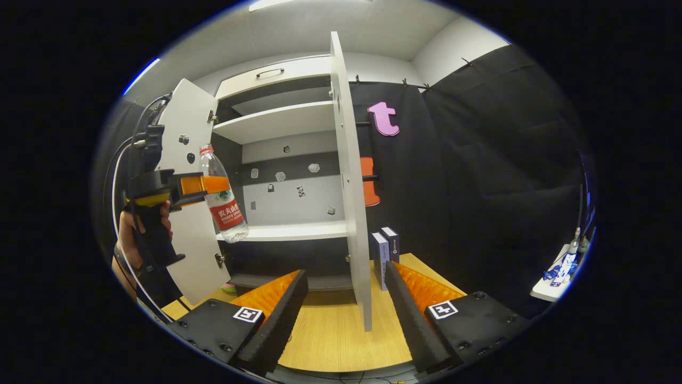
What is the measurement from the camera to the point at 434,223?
90.6 cm

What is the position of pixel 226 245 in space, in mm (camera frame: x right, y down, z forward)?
(-464, 223, 550)

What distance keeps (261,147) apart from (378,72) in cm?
109.8

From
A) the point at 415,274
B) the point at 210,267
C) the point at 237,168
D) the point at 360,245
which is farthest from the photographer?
the point at 237,168

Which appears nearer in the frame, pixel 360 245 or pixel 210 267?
pixel 360 245

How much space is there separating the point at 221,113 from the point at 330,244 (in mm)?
820

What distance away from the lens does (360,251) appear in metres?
0.232

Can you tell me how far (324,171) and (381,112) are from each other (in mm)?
578

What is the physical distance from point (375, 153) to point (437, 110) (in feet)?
1.881

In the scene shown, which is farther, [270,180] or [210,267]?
[270,180]

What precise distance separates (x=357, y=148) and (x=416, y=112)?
0.983 metres

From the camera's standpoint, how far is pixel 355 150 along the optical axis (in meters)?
0.227

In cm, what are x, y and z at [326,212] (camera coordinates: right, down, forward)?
(-6.7, 7.9, 74.6)

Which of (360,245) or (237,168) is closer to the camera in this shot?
(360,245)

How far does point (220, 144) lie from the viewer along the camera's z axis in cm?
52.1

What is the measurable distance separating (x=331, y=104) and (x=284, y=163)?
0.390 meters

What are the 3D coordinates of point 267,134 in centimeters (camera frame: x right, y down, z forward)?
(-31.2, -29.7, 62.8)

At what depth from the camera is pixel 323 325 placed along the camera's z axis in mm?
428

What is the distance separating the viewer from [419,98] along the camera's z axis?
912mm

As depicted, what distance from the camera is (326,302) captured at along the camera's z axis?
1.859 feet

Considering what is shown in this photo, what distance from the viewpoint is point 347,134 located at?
22.4 centimetres

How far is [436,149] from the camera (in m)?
0.898

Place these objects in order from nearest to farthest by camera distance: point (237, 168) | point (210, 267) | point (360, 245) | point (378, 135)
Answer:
point (360, 245)
point (210, 267)
point (237, 168)
point (378, 135)
